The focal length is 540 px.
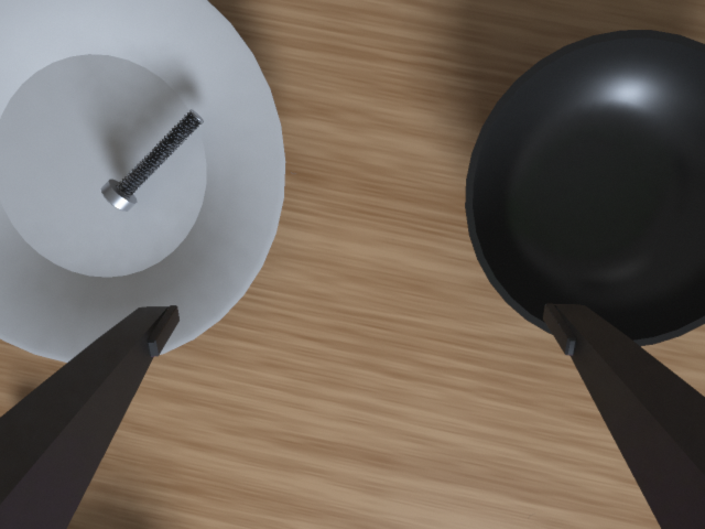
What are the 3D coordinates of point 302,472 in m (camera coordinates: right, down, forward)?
(-0.025, 0.105, 0.274)

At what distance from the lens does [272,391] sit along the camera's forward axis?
10.61 inches

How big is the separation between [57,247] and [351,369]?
154 mm

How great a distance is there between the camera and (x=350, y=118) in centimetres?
25.0

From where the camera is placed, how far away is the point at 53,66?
0.821ft

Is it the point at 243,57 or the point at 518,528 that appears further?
the point at 518,528

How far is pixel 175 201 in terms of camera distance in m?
0.26

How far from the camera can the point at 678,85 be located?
0.22 m

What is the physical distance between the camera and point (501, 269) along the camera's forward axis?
0.23m

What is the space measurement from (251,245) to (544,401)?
15.8 centimetres

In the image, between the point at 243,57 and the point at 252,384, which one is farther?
the point at 252,384

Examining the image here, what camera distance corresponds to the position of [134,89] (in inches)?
9.83

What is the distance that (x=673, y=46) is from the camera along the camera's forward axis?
20.7cm

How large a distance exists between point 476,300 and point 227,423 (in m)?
0.14

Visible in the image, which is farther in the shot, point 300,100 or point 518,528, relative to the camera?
point 518,528

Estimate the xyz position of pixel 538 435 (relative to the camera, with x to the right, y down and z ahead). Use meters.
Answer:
(0.091, 0.084, 0.265)

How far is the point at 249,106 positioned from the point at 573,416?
210 mm
